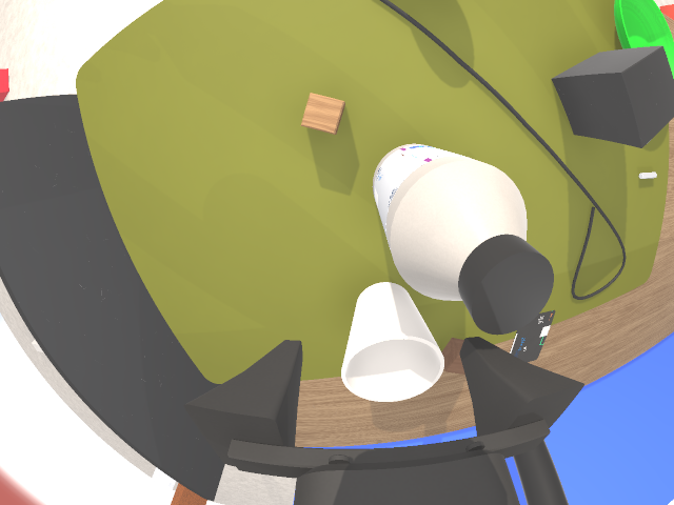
### how far away is the card located at [532, 337] from the camera in this shot
about 27.4 cm

### How far does the camera sit from the box located at [600, 105]?
about 12.0 cm

### I'd like the distance from the camera to the spot at [173, 236].
about 24.0 cm

